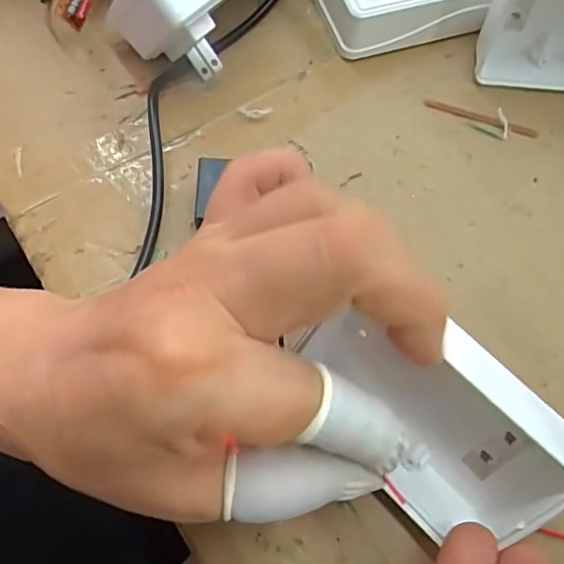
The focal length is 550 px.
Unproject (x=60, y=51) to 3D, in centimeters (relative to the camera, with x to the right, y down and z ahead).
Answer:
(-11.0, -11.5, 27.5)

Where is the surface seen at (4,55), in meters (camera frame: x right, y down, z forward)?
(-0.138, -0.112, 0.274)

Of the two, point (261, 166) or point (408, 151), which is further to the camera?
point (408, 151)

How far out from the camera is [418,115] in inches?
10.55

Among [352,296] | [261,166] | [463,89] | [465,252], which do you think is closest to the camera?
[352,296]

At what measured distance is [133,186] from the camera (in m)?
0.25

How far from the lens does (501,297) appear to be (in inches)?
9.09

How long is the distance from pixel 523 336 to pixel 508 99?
0.12 m

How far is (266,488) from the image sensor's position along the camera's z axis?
149mm

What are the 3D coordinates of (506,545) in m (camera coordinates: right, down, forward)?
(0.067, 0.079, 0.166)

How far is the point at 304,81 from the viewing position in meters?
0.27

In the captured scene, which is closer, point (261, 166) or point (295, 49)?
point (261, 166)

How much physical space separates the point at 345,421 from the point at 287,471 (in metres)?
0.03

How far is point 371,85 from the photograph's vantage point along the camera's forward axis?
0.27m

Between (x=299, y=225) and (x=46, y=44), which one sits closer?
(x=299, y=225)

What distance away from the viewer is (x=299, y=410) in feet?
0.43

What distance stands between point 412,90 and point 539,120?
0.206 ft

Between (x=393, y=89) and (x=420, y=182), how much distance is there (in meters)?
0.06

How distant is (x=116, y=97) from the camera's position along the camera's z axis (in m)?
0.27

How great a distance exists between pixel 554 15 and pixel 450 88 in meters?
0.06

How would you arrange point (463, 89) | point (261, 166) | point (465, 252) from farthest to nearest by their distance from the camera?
point (463, 89) > point (465, 252) > point (261, 166)

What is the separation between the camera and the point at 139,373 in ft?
0.41

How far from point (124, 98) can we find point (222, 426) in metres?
0.19
